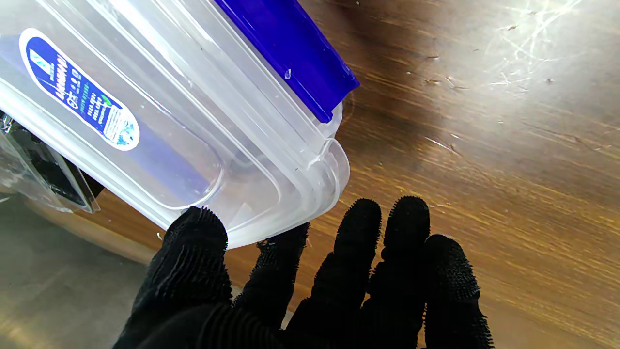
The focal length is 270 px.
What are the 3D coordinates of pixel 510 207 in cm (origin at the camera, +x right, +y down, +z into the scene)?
(12.3, 1.3, 15.6)

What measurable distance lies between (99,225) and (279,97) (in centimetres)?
52.0

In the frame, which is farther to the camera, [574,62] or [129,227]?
[129,227]

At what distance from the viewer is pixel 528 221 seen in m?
0.158

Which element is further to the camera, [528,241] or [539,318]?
[539,318]

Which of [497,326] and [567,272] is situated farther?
[497,326]

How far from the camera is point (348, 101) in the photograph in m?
0.145

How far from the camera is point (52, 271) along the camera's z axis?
41.0 cm

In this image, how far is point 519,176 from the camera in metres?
0.142

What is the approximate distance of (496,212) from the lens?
0.533 ft

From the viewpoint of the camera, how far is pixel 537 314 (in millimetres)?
217

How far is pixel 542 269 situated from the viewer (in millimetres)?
181

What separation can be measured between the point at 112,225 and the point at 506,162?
0.526 meters

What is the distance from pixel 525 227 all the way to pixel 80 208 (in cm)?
41.5

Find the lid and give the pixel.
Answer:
[169,121]

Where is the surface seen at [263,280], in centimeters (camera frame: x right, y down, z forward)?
(-1.8, 4.3, 11.9)

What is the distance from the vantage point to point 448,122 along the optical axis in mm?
134

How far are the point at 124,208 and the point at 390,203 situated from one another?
359 mm
